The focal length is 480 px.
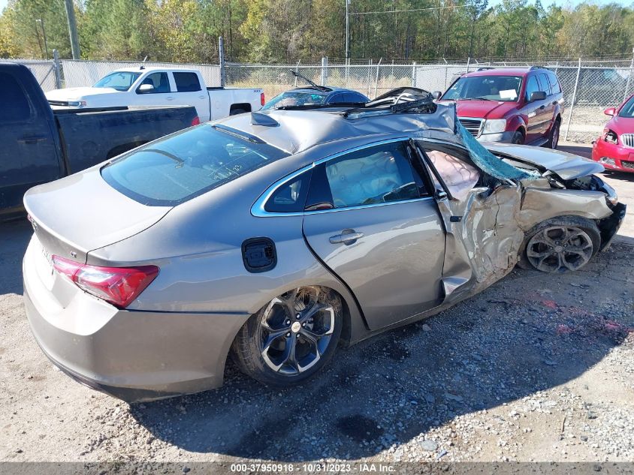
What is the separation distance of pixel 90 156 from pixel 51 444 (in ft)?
12.8

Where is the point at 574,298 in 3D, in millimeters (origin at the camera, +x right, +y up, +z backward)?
(2346, -555, -4396)

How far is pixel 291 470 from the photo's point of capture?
2467 mm

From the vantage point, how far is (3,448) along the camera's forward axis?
2518 millimetres

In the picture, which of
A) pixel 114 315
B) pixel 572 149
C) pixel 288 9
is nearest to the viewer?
pixel 114 315

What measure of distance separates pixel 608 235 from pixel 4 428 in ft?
17.6

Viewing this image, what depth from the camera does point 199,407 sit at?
290 centimetres

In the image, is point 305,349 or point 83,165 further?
point 83,165

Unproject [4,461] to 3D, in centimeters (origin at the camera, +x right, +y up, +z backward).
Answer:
(-158, -113, -243)

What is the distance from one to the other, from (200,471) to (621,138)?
31.2ft

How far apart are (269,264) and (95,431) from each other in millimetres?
1351

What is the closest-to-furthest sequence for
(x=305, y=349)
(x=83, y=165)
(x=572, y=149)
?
(x=305, y=349)
(x=83, y=165)
(x=572, y=149)

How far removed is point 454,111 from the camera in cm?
383

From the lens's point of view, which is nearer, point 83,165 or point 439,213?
point 439,213

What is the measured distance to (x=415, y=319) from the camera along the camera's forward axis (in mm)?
3549

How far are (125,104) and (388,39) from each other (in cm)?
5228

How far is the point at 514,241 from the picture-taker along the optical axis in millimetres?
4333

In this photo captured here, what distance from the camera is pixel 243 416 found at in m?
2.84

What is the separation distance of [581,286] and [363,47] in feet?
188

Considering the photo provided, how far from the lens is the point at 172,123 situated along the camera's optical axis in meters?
6.34

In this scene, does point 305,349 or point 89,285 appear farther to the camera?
point 305,349

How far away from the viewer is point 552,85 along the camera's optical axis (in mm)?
11247

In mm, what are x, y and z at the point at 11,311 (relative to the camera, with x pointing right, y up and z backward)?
(-2473, -596, -3900)
